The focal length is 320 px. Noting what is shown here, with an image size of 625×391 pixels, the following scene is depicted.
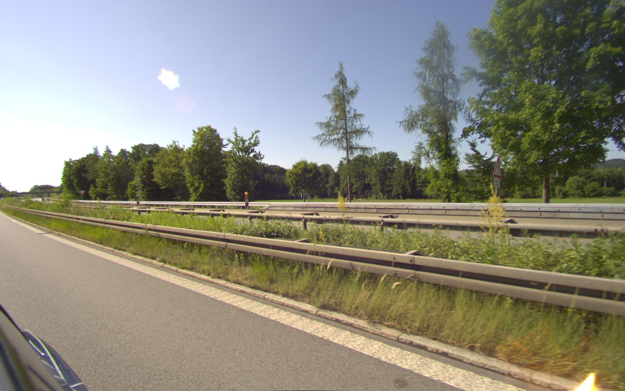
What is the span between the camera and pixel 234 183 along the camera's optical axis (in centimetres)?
3243

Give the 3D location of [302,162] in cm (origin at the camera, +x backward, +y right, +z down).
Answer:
(-2964, -44, -285)

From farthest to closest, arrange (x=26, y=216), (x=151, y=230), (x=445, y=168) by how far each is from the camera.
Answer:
1. (x=26, y=216)
2. (x=445, y=168)
3. (x=151, y=230)

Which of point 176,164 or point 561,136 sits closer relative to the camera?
point 561,136

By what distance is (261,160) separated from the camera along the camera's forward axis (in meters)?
33.4

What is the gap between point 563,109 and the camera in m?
13.1

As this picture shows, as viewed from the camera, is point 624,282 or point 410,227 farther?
point 410,227

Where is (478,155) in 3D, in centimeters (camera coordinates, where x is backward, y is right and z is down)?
(-2042, 1075, -236)

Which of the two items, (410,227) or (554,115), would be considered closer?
(410,227)

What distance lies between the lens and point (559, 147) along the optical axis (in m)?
15.1

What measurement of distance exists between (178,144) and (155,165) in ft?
22.3

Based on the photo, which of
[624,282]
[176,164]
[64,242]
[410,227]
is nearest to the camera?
[624,282]

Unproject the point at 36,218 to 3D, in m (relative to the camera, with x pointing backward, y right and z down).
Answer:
(-21.13, -17.65, 1.49)

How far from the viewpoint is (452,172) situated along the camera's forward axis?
739 inches

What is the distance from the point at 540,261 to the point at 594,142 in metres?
17.7

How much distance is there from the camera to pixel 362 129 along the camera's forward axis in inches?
898

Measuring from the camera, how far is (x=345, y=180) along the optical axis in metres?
24.4

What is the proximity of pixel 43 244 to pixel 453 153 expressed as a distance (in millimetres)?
20051

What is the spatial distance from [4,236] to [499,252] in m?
18.5

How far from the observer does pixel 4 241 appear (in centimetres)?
1217

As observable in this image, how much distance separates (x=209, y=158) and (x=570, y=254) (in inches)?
1435

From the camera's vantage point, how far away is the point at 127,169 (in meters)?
63.9

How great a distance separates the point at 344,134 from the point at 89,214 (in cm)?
1713
